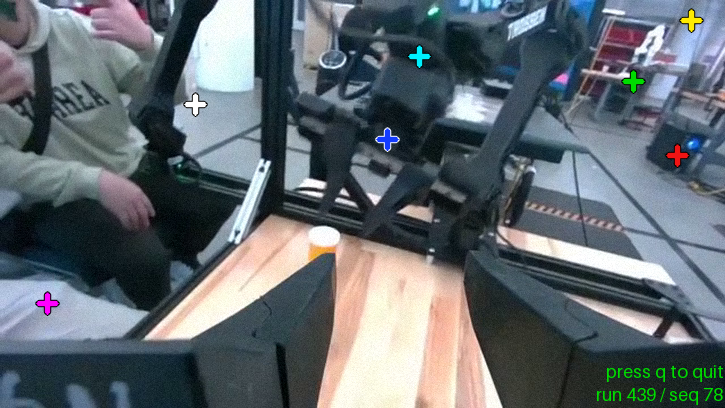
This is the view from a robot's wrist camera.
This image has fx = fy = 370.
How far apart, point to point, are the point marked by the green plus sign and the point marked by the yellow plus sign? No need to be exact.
Just about 0.8 metres.
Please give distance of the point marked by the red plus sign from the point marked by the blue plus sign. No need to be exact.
Roughly 5.1 metres in a straight line.
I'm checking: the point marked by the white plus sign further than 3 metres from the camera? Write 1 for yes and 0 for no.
1
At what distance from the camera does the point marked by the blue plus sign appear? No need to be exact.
Roughly 0.3 metres.
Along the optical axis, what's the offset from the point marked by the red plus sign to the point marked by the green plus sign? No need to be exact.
0.9 metres more distance.
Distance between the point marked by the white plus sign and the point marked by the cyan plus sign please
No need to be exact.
Around 4.2 metres, point to point.
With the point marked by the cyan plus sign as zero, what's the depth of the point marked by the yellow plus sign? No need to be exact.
Estimated 4.1 metres.
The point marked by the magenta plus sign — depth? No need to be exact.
Roughly 0.7 metres from the viewpoint.
